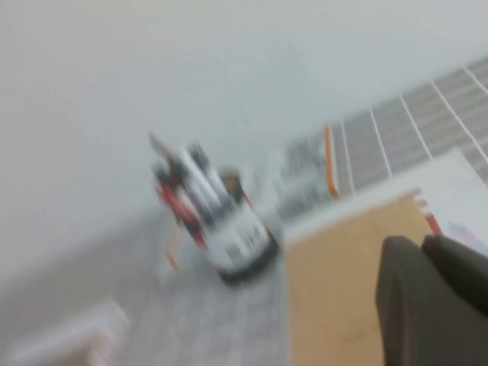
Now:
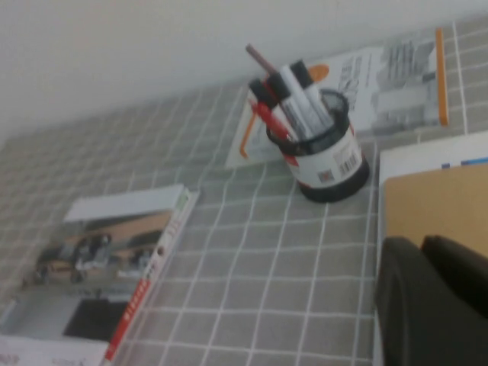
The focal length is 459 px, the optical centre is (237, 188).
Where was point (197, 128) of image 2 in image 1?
[131, 247]
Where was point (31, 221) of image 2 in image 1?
out of view
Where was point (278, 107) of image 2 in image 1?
[179, 192]
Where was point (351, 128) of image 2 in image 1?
[247, 201]
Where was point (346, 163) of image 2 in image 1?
[249, 236]
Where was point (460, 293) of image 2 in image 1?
on the gripper
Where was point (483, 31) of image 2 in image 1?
[363, 124]
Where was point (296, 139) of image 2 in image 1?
[199, 218]
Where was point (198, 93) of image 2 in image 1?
[135, 220]
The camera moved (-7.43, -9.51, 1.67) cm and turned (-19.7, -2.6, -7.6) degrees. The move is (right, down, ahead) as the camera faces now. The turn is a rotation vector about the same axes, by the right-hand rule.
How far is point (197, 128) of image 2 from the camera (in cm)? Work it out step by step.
In image 1: (131, 247)
Lens distortion: small
Corrected for the turn = (131, 247) rotated by (19.7, 2.6, 7.6) degrees = (155, 74)
Shift in y = 74 - 128 = -54 px
Pixels from centre = 74 - 188 = -114 px
Depth = (focal length * move down - pixels from centre * move ahead) / shift = (459 * (-9.51) - (-114) * 1.67) / (-54) = (-4365.09 - (-190.38)) / (-54) = -4174.71 / (-54) = 77.3 cm
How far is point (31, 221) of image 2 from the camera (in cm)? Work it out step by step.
In image 1: out of view, so can't triangulate
Depth ≈ 80.0 cm
